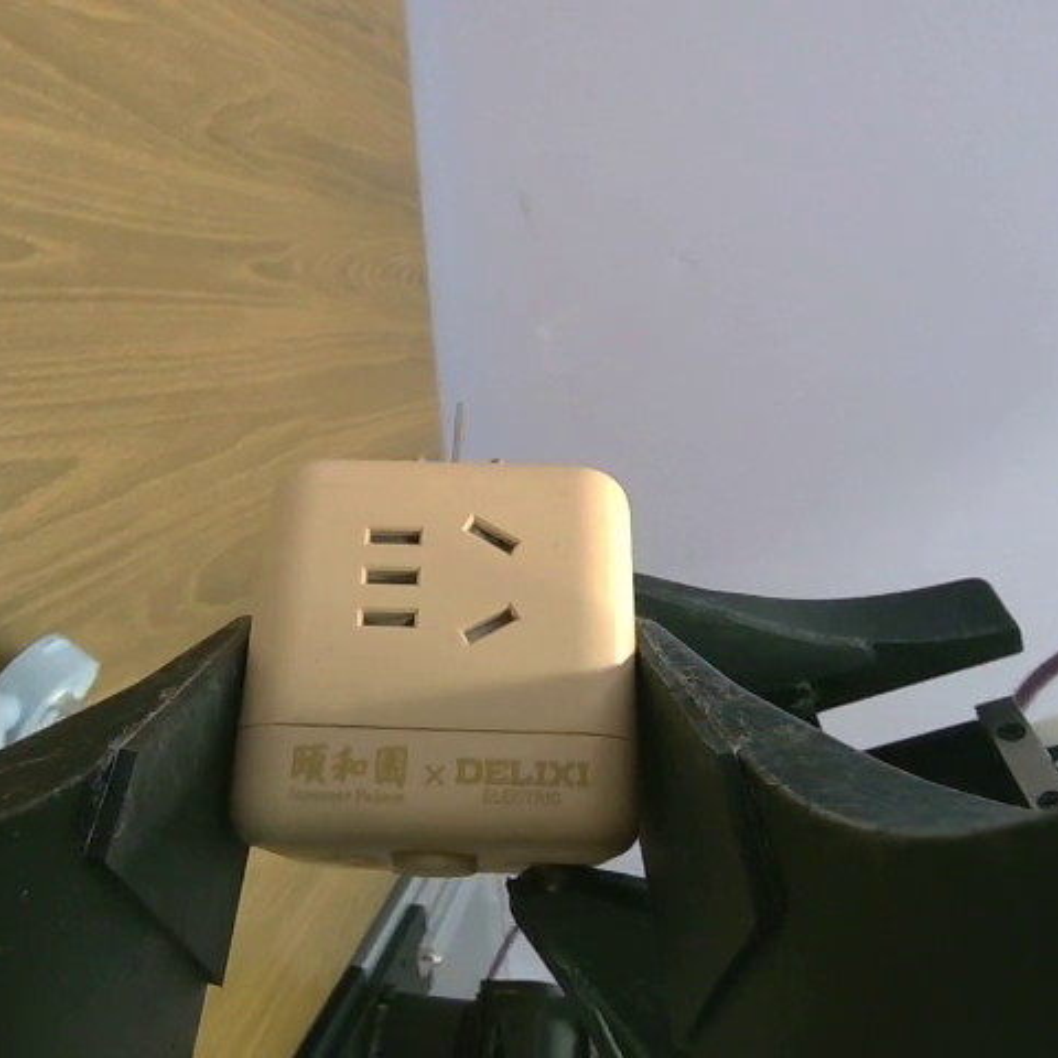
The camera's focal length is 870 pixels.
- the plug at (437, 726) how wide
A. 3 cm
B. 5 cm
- B
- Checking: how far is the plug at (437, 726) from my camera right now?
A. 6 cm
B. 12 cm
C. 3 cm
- B
